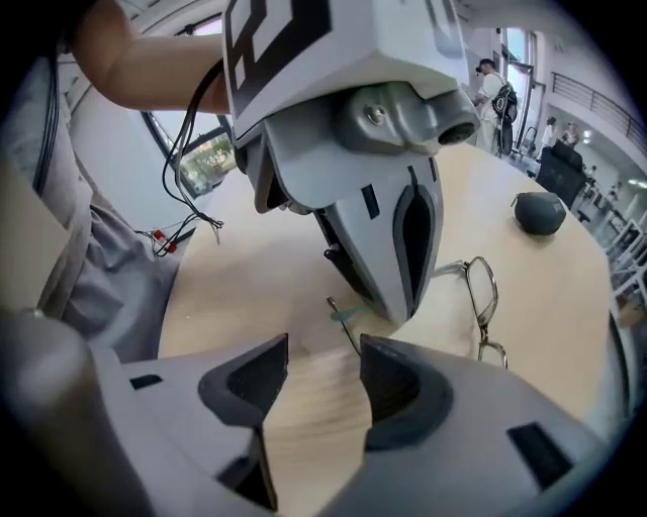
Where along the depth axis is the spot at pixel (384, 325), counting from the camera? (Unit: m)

0.136m.

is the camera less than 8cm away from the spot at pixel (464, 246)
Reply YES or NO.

NO.

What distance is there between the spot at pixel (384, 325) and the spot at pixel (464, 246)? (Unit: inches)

5.5in.

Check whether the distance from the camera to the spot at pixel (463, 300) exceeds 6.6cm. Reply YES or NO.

YES.

